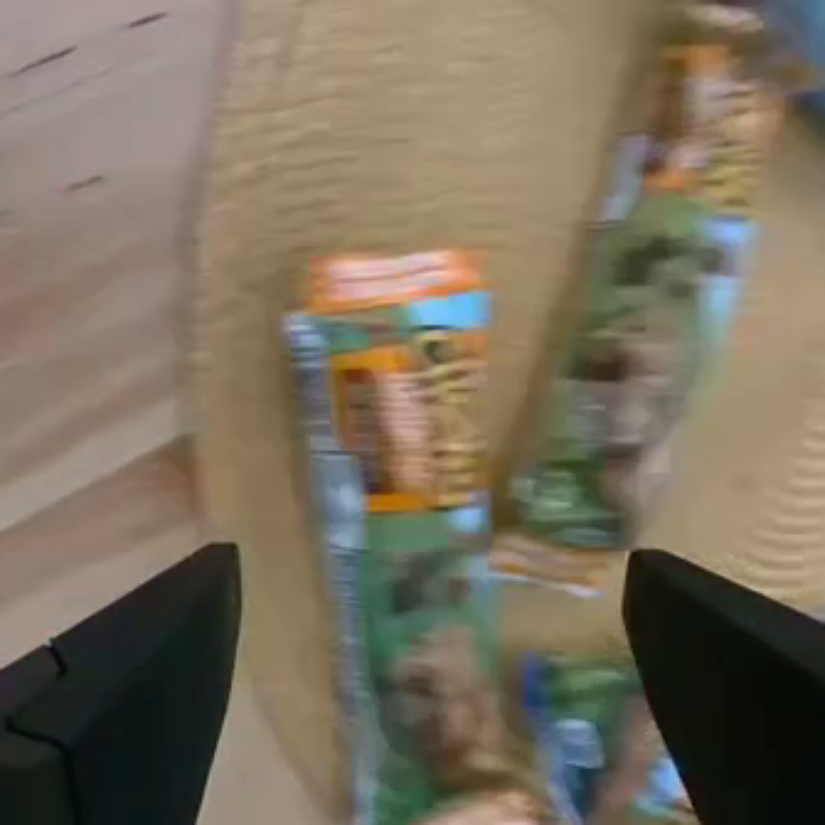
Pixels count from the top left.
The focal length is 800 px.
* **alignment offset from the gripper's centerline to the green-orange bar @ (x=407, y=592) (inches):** left 0.1, then down 1.1
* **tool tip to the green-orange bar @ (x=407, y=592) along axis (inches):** 1.9
